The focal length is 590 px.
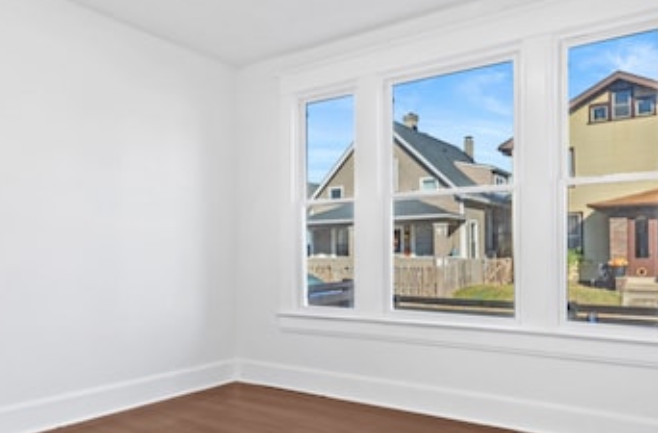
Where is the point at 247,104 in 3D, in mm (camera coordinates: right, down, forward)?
(-767, -1016, 5427)

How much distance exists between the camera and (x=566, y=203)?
13.0 ft

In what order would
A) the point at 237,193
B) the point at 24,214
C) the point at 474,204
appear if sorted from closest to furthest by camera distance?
the point at 24,214 < the point at 474,204 < the point at 237,193

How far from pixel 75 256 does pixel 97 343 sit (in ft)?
2.09

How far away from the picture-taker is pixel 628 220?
3.78 metres

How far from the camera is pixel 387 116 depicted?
475 centimetres

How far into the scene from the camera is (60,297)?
149 inches

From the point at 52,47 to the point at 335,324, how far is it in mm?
2913

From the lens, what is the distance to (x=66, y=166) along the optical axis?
389 centimetres

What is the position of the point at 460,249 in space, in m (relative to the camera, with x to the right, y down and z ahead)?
(0.94, 0.25, 4.39)

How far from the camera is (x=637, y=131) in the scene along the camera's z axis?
148 inches

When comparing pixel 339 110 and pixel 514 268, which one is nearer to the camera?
pixel 514 268

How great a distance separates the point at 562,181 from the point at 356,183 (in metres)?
1.52

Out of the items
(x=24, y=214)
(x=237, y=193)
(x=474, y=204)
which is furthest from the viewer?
(x=237, y=193)

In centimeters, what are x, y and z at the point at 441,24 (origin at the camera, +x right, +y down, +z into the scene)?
(78, -136, 442)

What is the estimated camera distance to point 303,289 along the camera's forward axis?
507 centimetres

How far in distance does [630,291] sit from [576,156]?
2.92 feet

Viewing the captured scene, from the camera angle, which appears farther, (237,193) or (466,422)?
(237,193)

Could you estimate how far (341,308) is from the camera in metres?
4.87

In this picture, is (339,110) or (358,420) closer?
(358,420)

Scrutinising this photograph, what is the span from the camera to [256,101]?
537 centimetres

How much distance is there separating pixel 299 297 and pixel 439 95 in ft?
6.51

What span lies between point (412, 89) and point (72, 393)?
10.9 ft
